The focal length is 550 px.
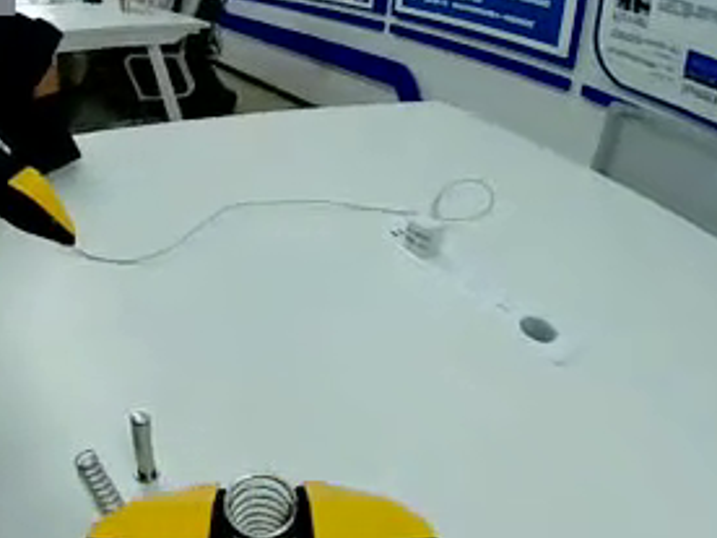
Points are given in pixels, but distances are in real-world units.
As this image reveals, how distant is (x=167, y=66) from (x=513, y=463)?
2411mm

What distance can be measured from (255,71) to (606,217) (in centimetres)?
389.4

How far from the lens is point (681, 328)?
0.569 metres

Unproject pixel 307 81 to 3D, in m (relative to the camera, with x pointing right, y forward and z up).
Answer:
(-0.333, 3.671, 1.308)

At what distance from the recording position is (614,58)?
1.954 m

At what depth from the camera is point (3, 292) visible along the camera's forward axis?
43.1cm

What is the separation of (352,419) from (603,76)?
2.126 metres

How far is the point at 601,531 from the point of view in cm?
32.6

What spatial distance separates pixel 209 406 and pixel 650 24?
215.5cm

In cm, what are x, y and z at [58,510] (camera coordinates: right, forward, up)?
(-17.4, 27.2, -15.2)

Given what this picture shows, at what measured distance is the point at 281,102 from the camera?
385.0 cm

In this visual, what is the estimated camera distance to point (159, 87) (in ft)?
6.986

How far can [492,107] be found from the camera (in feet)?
8.313

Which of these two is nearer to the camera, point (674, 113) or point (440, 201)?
point (440, 201)

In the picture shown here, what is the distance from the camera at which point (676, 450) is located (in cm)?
39.9

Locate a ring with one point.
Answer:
[258,534]

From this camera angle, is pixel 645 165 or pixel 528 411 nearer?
pixel 528 411

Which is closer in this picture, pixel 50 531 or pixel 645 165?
pixel 50 531
